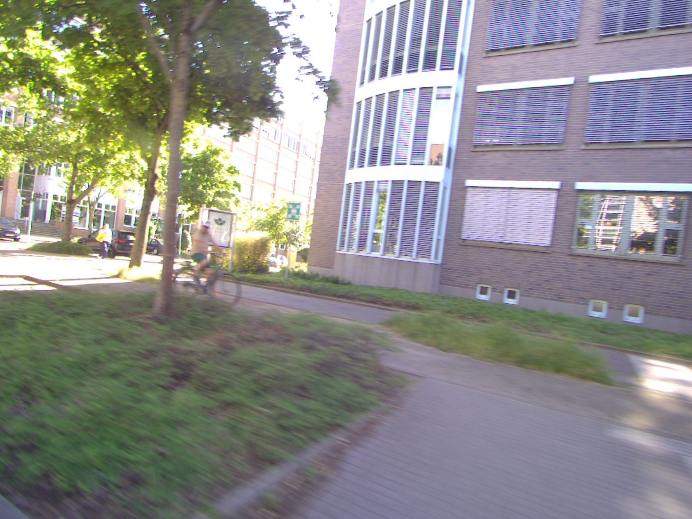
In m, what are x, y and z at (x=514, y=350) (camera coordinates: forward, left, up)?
(7.02, -2.73, -1.43)

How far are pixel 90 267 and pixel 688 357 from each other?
1682 cm

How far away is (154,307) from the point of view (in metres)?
6.42

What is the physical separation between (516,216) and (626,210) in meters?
3.37

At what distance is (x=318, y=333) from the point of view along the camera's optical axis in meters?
4.65

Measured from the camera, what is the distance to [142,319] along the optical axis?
5138 mm

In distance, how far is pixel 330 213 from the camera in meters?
19.8

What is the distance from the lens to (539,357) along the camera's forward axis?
6.76 meters

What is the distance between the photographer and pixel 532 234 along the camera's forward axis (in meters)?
15.6

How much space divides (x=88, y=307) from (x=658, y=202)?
16260 mm

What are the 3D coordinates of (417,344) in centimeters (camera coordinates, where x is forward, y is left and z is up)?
(740, -123, -143)

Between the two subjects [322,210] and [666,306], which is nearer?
[666,306]

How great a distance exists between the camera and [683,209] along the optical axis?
13.8 meters

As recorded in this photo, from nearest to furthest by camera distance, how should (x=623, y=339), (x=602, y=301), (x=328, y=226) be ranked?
(x=623, y=339), (x=602, y=301), (x=328, y=226)

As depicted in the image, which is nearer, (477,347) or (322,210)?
(477,347)

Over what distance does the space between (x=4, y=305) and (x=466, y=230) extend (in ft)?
48.9

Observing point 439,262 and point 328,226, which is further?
point 328,226

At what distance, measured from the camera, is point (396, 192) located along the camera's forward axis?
17.4 metres

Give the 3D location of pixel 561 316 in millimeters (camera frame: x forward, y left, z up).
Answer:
(12768, -6330, -1627)

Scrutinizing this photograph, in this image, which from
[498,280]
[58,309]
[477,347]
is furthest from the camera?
[498,280]

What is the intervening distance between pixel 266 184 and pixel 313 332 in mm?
68444

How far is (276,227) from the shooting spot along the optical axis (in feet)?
115

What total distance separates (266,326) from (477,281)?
12.9m
